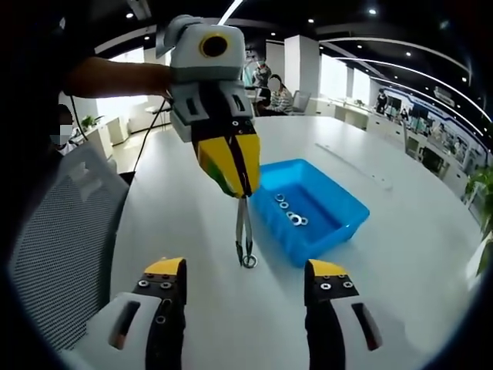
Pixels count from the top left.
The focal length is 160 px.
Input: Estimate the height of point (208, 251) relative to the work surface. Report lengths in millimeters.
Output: 0 millimeters.
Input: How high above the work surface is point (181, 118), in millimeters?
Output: 158 millimeters.
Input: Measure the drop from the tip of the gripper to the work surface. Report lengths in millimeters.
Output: 57 millimeters.
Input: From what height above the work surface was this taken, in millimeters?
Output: 181 millimeters.
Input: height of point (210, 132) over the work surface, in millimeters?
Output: 146 millimeters.
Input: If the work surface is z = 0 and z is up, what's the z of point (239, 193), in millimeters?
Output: 112 millimeters.
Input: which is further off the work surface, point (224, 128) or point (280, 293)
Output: Point (224, 128).
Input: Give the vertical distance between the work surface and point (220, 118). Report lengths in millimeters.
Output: 153 millimeters.
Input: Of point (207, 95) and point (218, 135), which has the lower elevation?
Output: Point (218, 135).
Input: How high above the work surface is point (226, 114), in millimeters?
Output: 156 millimeters.
